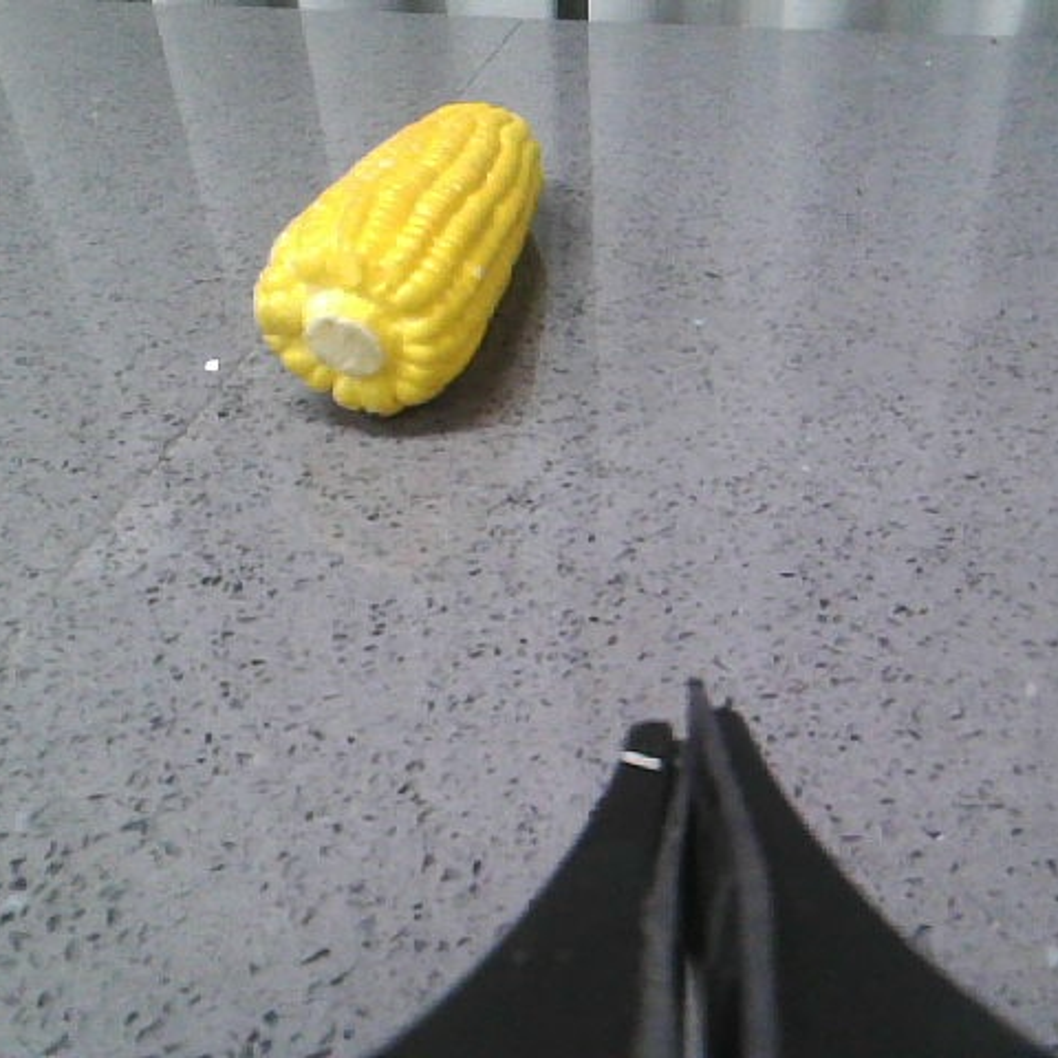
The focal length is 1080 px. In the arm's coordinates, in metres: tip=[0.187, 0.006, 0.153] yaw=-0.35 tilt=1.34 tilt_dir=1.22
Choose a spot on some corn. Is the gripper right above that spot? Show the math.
Corn: at (382, 285)
Going straight down, the gripper lands at: (704, 1045)
Gap right in the image ≈ -0.068 m
Gap up in the image ≈ 0.150 m
Image right, in the arm's axes = (cos(yaw), sin(yaw)) = (cos(-0.35), sin(-0.35)) = (0.939, -0.343)
Image up, in the arm's axes = (-sin(yaw), cos(yaw)) = (0.343, 0.939)
Move = gap right × image right + gap up × image up = -0.068 × (0.939, -0.343) + 0.150 × (0.343, 0.939) = (-0.012, 0.164) m
New position = tip + move = (0.187, 0.006) + (-0.012, 0.164) = (0.175, 0.170) m
Length of the move = √((-0.012)² + 0.164²) = 0.164 m
Lined up (within 0.02 m)? 0.164 ≥ 0.02, so no
